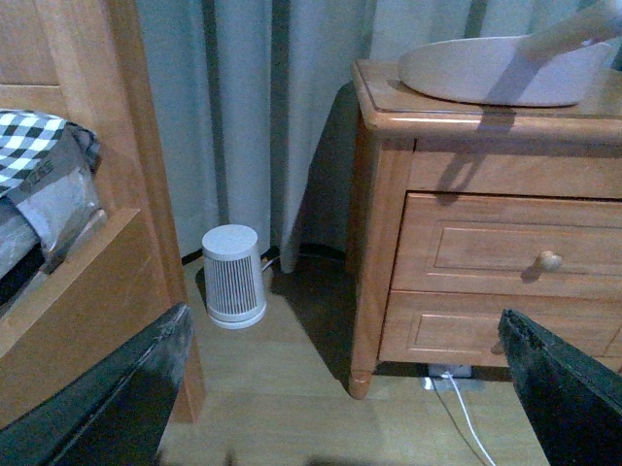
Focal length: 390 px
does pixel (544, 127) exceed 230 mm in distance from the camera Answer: yes
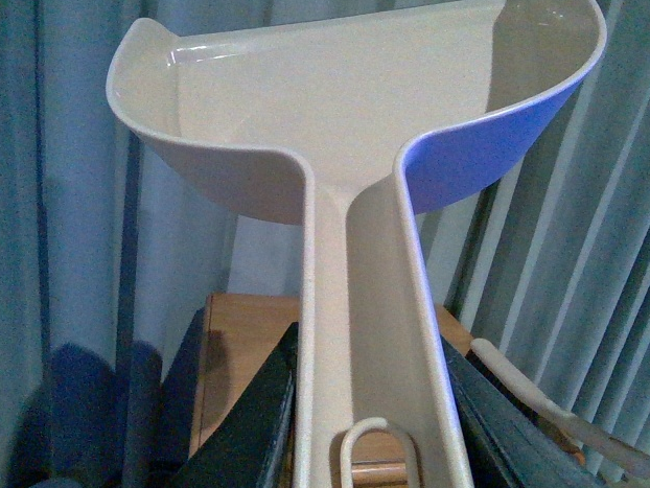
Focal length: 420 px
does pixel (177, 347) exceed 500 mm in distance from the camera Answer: yes
